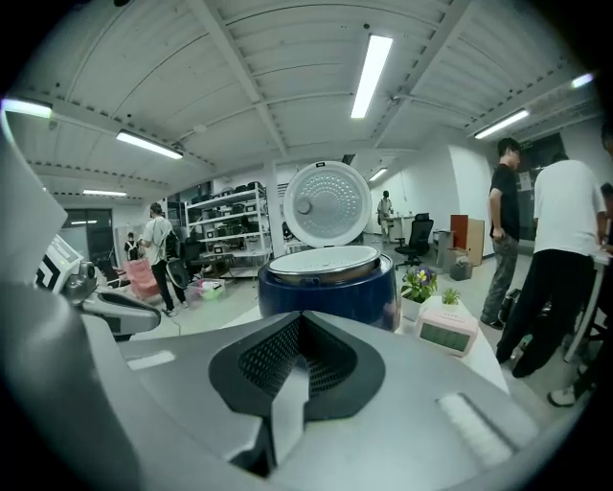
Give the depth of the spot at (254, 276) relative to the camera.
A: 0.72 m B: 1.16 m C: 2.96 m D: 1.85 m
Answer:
C
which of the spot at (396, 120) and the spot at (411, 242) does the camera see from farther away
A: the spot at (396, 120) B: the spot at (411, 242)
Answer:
B
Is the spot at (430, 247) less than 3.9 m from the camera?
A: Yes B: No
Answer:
A
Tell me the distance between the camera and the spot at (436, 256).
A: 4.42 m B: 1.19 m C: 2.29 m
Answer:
C
